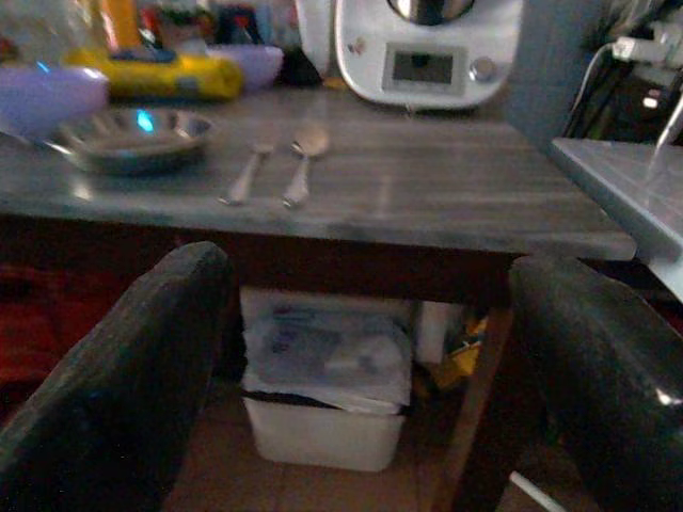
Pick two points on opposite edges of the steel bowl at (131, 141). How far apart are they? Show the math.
Physical size: about 15.3 cm
Edges: (49, 141), (206, 141)
Apparent size = 206 - 49 = 157 px
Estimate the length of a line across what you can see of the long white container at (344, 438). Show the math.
Physical size: about 29.7 cm
Edges: (252, 428), (396, 445)
Apparent size = sqrt((396 - 252)^2 + (445 - 428)^2) = 145 px
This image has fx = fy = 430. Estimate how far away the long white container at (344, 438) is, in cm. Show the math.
Distance = focal length * physical size / apparent size = 430 * 29.7 / 145 = 88.1 cm
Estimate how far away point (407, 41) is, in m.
0.69
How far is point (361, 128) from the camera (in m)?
0.60
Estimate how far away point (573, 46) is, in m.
0.88
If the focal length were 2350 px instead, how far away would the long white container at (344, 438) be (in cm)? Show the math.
Distance = focal length * physical size / apparent size = 2350 * 29.7 / 145 = 481.3 cm
